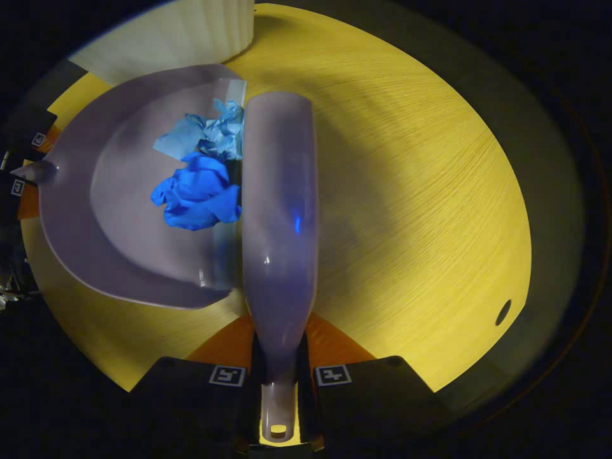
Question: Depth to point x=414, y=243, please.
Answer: I'd estimate 14.7 cm.

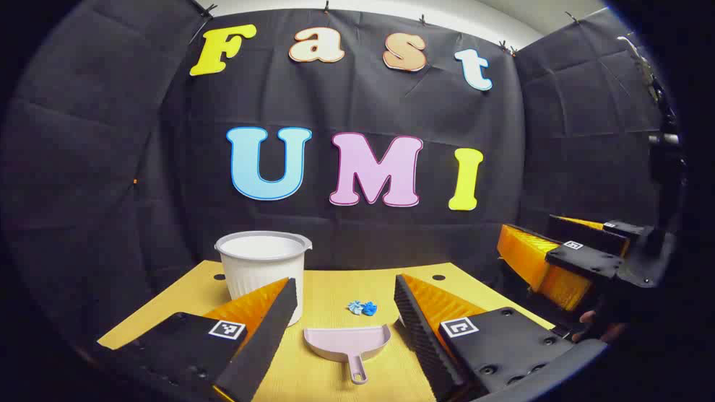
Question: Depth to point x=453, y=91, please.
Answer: I'd estimate 86.5 cm.

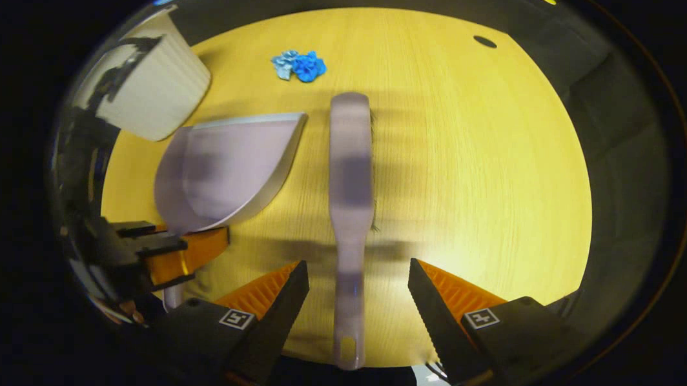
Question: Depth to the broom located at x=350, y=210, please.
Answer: I'd estimate 15.5 cm.

